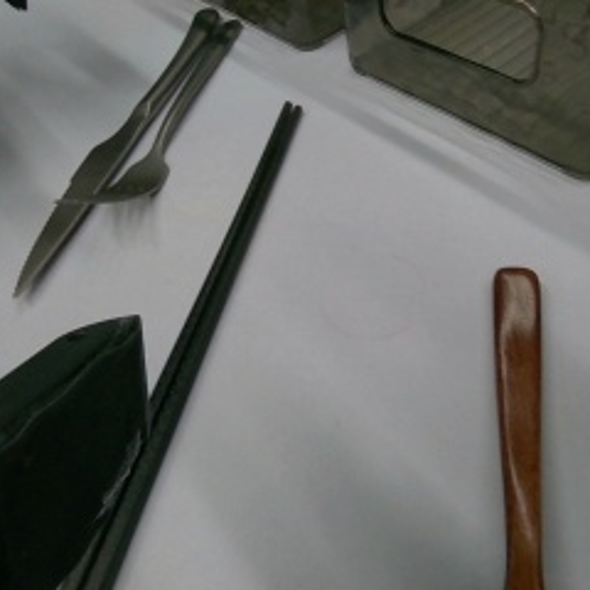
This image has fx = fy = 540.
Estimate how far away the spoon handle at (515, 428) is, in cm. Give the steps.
Physical span ≈ 1.1 cm
Edges: (500, 429), (540, 428)
Apparent span = √((540 - 500)² + (429 - 428)²) = 40 px
Distance = focal length × physical span / apparent span = 540 × 1.1 / 40 = 14.8 cm
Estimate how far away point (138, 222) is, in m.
0.239
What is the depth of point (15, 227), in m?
0.250
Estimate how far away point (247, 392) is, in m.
0.181
